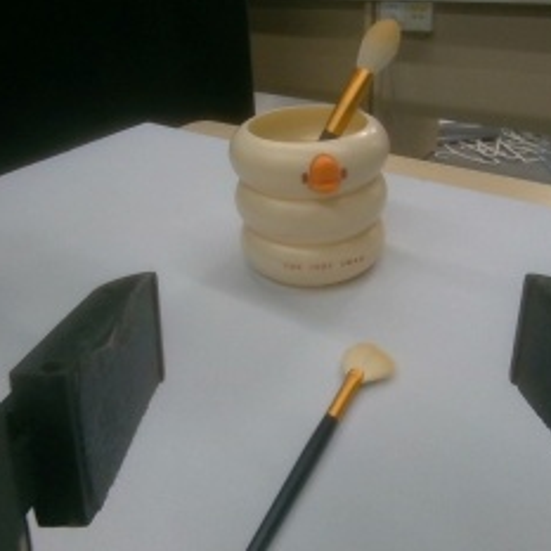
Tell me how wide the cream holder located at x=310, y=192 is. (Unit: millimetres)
94
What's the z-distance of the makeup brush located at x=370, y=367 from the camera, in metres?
0.270
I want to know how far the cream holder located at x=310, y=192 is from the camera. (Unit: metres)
0.302
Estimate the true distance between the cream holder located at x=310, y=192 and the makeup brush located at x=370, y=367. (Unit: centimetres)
10.6
